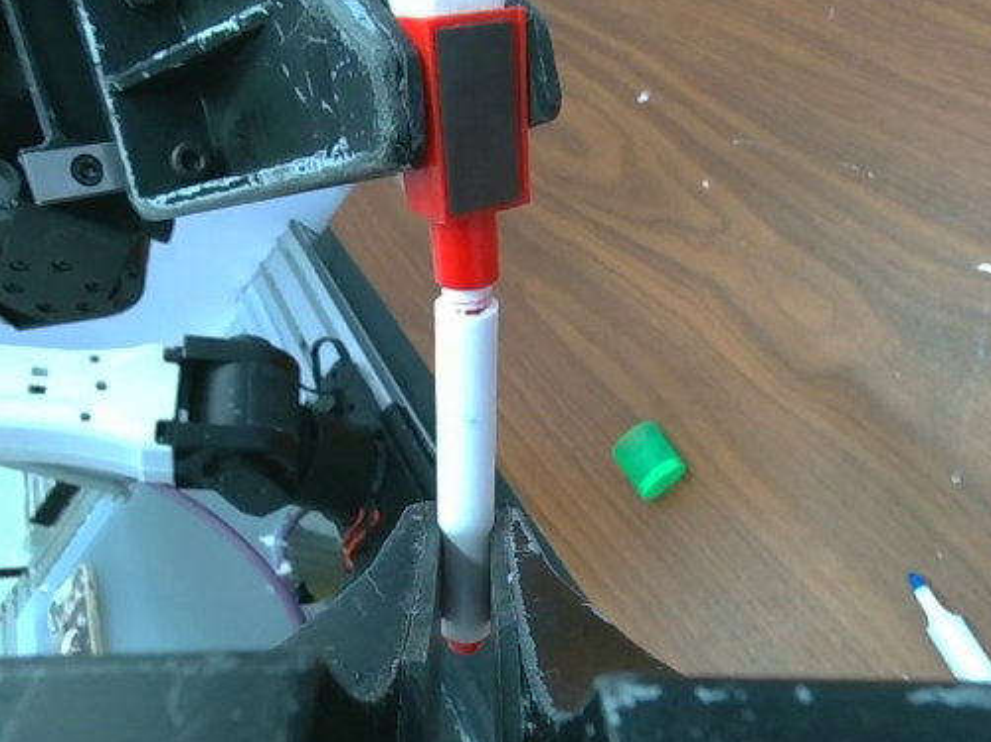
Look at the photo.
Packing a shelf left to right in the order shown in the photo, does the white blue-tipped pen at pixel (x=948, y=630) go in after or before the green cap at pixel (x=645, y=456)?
after
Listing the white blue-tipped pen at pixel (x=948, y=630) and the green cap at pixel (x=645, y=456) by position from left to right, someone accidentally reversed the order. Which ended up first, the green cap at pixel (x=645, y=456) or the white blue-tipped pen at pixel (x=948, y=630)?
the white blue-tipped pen
